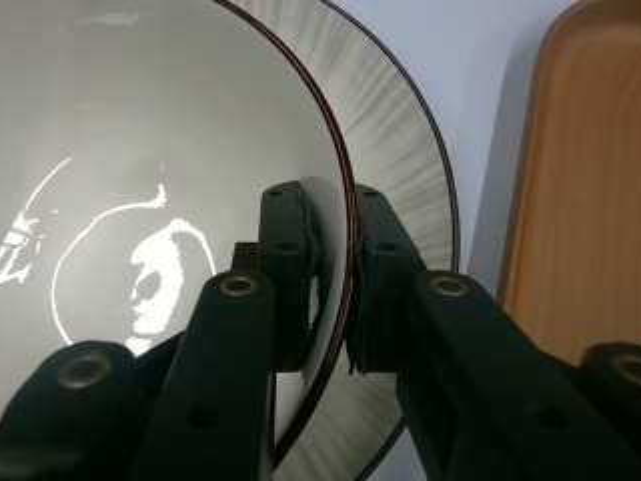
Query: Which is closest to the camera between the plate seen at <403, 151> and the spot at <427, 41>?
Result: the plate seen at <403, 151>
Query: Which is closest to the camera between the spot at <335, 71> and the spot at <597, 105>?
Result: the spot at <335, 71>
Query: How far away from the viewer does the bowl seen at <67, 151> sit? A rough figure will do.
Result: about 14cm
Query: Depth of the spot at <201, 173> from the viewer? A rough figure will do.
Result: about 14cm
Query: What's the as-the-crow-flies distance from the plate seen at <403, 151> to the bowl seen at <67, 151>? A rough figure will do.
Result: about 11cm
Query: If you stretched a string from the spot at <597, 105> straight to the spot at <335, 71>, how long would it be? A rough figure will do.
Result: about 10cm
